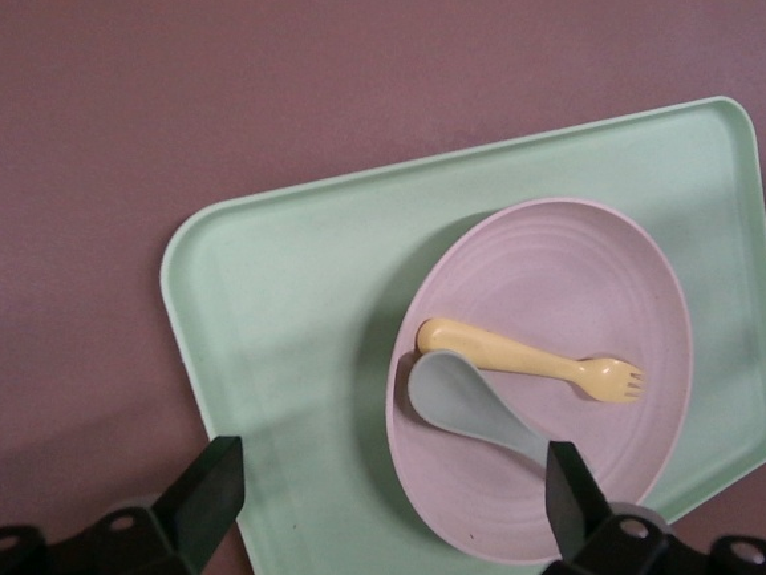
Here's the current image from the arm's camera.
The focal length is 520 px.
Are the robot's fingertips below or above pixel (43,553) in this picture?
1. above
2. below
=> 1
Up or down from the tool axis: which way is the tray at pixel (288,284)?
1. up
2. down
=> 1
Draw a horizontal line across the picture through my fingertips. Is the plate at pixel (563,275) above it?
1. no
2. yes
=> 2
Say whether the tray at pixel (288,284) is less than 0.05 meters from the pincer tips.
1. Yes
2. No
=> 2
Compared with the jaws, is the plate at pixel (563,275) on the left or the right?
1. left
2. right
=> 2
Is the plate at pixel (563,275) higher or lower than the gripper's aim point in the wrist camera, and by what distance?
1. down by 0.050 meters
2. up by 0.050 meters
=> 2
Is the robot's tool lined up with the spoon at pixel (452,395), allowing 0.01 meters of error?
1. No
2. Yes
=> 1
